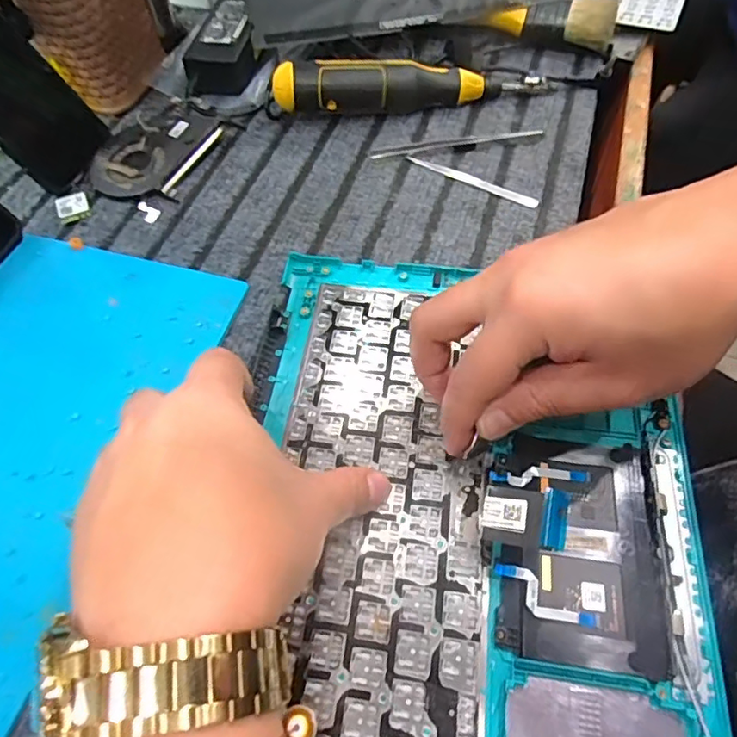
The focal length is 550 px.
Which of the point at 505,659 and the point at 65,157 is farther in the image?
the point at 65,157

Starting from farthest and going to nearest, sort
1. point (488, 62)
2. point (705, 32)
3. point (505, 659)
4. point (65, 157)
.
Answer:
point (705, 32), point (65, 157), point (488, 62), point (505, 659)

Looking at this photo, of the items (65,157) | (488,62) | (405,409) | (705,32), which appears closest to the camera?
(405,409)

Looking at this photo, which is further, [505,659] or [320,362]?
[320,362]

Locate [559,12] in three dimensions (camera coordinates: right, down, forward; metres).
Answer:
(0.169, -0.315, 0.484)

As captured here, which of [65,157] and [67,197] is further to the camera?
[65,157]

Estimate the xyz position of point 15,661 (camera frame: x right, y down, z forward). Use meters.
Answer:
(-0.157, 0.130, 0.243)

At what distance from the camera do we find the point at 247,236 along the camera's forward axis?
1.238 feet

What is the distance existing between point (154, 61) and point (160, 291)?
0.828 ft

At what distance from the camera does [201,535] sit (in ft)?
0.532

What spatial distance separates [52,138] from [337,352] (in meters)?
0.673

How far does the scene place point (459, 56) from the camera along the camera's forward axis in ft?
1.489

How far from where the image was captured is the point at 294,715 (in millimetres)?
159

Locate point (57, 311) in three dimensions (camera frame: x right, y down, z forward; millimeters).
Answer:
(-196, -36, 345)

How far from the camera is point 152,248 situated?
1.234 ft

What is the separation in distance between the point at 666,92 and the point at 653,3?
63.5 cm

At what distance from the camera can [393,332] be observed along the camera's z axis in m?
0.326

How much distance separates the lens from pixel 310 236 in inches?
14.80

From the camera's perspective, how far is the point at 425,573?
0.255 metres

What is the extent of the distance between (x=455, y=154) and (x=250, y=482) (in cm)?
32.5

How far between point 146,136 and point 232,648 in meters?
0.397

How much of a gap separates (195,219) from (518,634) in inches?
12.89

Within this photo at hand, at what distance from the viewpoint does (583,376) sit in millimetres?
223
